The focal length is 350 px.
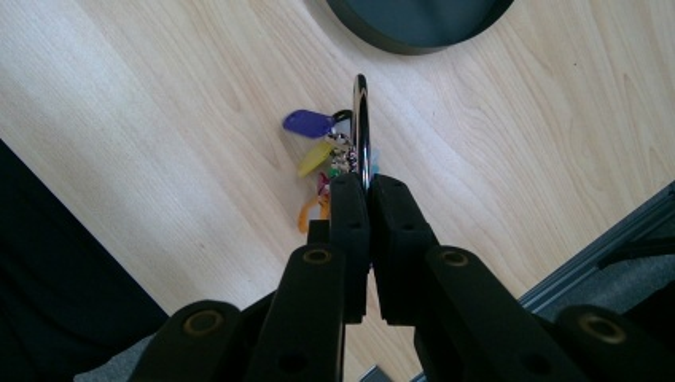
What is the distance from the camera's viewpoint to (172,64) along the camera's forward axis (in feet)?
0.76

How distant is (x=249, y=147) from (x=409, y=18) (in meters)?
0.15

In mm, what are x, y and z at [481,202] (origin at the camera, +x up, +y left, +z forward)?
(-10, -124, 297)

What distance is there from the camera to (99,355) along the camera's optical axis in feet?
1.09

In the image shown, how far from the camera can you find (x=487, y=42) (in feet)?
0.89

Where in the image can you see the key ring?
(362, 126)

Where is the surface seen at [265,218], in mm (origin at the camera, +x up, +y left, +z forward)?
(-21, 54, 263)

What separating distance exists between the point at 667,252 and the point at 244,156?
1.42m

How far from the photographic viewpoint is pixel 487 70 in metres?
0.28

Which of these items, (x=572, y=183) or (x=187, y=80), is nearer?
(x=187, y=80)

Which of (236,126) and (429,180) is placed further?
(429,180)

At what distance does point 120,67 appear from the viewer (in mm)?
226

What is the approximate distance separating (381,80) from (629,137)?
0.799 feet

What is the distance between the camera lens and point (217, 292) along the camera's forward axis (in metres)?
0.27

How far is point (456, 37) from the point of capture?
25.8 cm

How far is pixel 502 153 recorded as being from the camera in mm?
292

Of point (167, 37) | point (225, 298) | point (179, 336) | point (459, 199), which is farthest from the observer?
point (459, 199)

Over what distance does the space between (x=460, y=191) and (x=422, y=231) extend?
23.0cm
